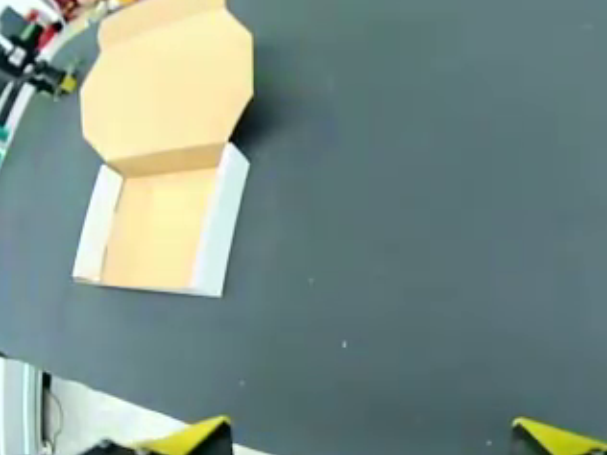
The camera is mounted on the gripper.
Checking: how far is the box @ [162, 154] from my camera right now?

41.6cm from the camera.

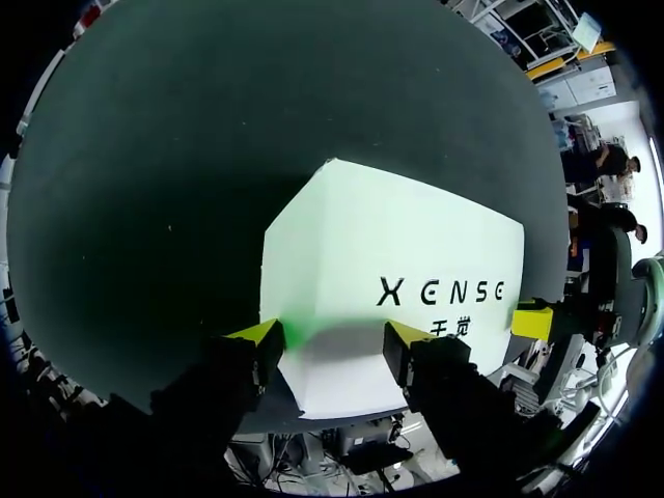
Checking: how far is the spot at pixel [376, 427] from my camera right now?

69.7cm from the camera.

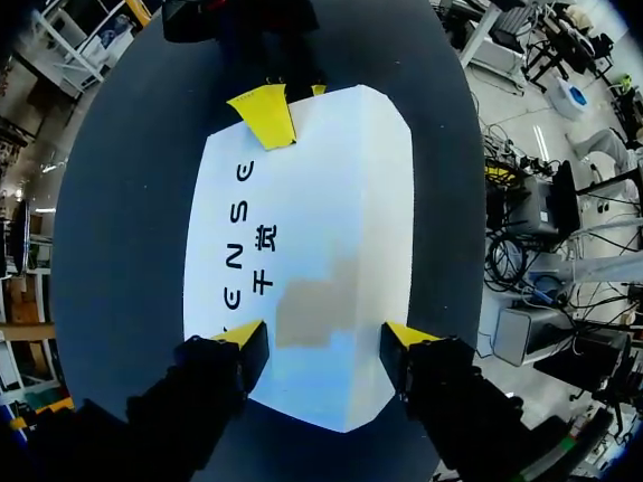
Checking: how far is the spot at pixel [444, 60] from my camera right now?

21.8cm from the camera.

